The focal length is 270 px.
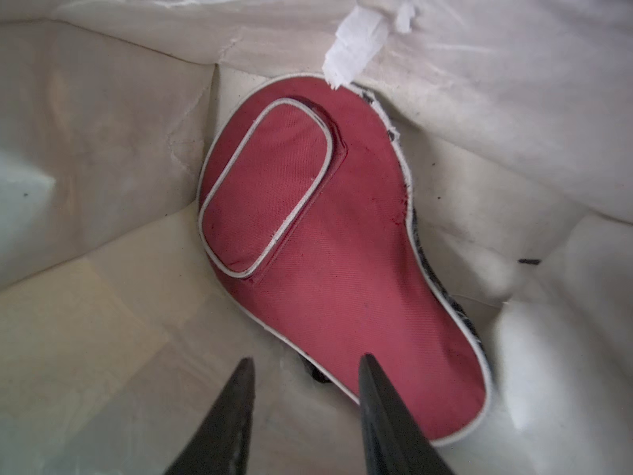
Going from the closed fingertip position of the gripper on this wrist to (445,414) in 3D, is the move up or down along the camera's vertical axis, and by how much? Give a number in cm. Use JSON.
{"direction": "down", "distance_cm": 5.6}

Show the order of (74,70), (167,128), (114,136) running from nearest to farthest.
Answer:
(74,70), (114,136), (167,128)

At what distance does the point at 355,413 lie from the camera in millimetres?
216

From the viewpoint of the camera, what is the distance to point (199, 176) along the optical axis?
0.274 meters

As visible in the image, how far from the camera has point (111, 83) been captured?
0.579 feet

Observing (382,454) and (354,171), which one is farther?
(354,171)

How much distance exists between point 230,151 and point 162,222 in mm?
100

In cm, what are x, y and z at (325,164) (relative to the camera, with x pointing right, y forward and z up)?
(0.6, 19.7, 5.1)

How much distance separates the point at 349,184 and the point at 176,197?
0.604ft

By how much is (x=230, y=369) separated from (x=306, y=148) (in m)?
0.173

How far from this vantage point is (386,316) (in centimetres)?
19.1

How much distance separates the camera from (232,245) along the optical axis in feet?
0.771

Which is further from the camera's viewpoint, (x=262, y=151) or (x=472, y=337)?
(x=262, y=151)

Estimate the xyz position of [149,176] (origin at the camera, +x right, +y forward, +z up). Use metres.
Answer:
(-0.152, 0.229, 0.052)

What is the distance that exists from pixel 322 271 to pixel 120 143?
0.609 feet

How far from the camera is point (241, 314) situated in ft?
0.812

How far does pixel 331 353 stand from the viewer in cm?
20.4

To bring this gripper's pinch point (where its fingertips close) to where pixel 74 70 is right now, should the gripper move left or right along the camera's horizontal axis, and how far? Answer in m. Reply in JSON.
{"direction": "left", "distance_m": 0.146}

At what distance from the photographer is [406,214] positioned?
0.613 feet

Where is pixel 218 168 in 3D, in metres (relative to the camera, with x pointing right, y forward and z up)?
(-0.094, 0.245, 0.062)

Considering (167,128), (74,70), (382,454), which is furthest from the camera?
(167,128)

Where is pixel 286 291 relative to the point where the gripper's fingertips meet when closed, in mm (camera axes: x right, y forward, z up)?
(-18, 117, 7)

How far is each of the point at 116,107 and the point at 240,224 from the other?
0.124 metres

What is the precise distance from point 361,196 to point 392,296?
2.70 inches

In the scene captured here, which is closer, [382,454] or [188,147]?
[382,454]

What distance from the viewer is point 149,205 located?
0.240 m

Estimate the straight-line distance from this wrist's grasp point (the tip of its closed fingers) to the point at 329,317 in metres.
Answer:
0.108
